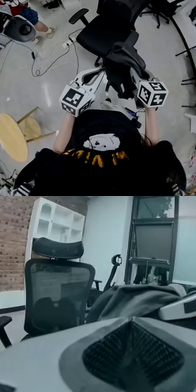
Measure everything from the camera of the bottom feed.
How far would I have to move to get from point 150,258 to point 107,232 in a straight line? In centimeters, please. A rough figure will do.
100cm

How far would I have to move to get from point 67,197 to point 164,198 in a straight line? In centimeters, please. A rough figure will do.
199cm

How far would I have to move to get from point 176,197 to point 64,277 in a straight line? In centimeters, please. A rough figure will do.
227cm

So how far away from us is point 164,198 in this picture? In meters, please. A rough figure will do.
1.50m

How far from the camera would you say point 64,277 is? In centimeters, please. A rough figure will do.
88cm

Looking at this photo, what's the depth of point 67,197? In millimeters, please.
1960mm

